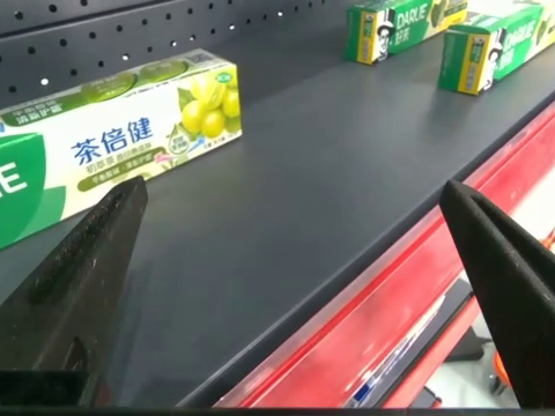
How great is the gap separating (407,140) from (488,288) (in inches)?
7.04

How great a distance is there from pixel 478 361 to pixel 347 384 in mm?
1127

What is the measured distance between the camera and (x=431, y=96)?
1.023 ft

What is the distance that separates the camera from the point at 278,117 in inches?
11.37

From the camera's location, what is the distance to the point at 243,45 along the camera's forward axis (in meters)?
0.403

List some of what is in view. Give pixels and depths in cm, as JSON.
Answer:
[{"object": "pale green box", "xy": [44, 162], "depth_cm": 18.6}, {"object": "dark shelf", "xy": [332, 197], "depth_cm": 21.9}]

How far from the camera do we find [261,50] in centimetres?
39.1

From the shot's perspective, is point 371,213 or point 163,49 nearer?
point 371,213

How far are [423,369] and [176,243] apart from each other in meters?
0.554

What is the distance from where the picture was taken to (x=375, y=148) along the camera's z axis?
257mm

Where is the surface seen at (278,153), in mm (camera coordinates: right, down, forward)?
(-1, -36, 253)

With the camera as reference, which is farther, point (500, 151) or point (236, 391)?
point (500, 151)

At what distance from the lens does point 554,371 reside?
3.06 inches

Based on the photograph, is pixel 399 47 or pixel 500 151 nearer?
pixel 500 151

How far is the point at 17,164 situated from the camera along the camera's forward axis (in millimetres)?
178

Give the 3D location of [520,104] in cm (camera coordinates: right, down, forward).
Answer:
(18.4, -7.9, 29.7)

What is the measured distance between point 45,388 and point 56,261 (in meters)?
0.032

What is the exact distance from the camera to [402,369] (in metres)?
0.583
